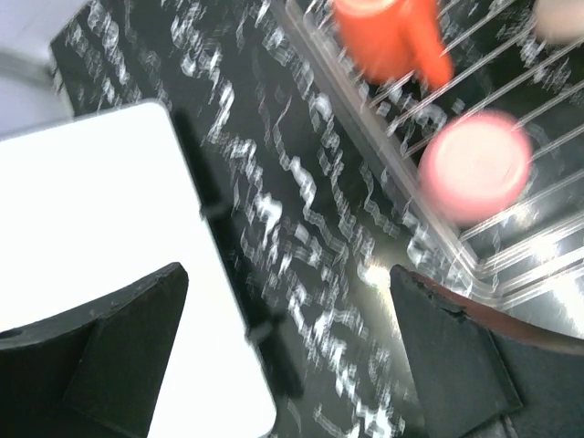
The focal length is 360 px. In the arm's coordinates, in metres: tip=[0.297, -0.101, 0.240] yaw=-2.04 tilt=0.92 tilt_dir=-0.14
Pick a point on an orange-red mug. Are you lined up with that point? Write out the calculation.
Orange-red mug: pixel (392, 36)
Going straight down, the gripper lands at: (379, 239)
Gap right in the image ≈ 0.024 m
Gap up in the image ≈ 0.151 m
Image right, in the arm's axes = (cos(yaw), sin(yaw)) = (cos(-2.04), sin(-2.04)) = (-0.452, -0.892)
Image up, in the arm's axes = (-sin(yaw), cos(yaw)) = (0.892, -0.452)
Move = gap right × image right + gap up × image up = 0.024 × (-0.452, -0.892) + 0.151 × (0.892, -0.452) = (0.124, -0.090) m
New position = tip + move = (0.297, -0.101) + (0.124, -0.090) = (0.421, -0.191) m
Distance to move = √(0.124² + (-0.090)²) = 0.153 m
Lined up (within 0.02 m)? 0.153 ≥ 0.02, so no
